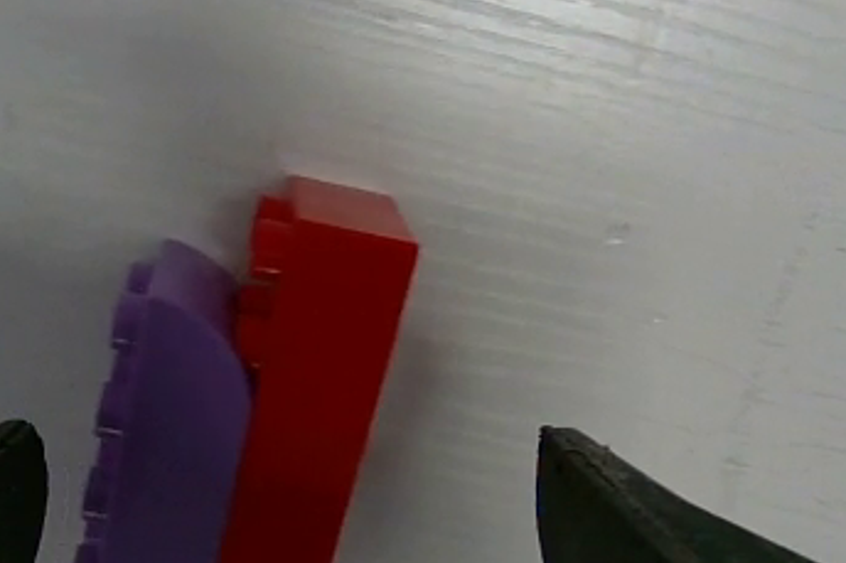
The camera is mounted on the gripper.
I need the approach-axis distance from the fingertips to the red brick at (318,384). 8 millimetres.
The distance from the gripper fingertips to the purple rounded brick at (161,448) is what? 20 millimetres.
